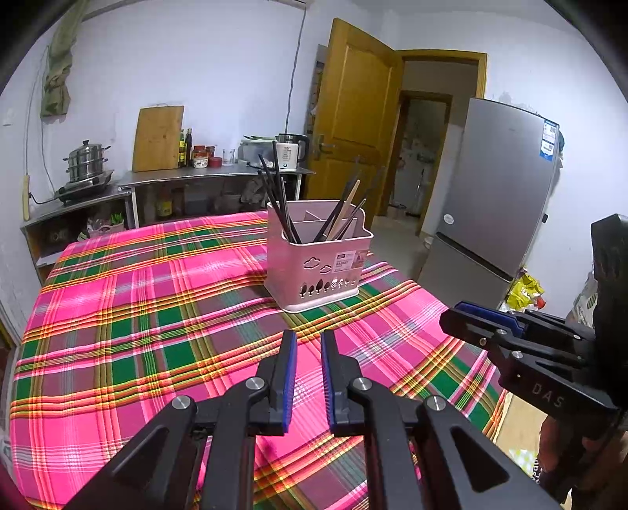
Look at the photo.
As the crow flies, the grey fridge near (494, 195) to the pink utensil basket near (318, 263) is 101 cm.
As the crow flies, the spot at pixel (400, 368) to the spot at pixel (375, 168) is 198 cm.
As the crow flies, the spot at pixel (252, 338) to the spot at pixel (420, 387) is 23 cm.
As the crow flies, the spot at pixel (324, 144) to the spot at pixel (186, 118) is 98 cm.
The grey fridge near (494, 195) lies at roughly 82 cm from the camera.
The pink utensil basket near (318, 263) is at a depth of 33 cm.
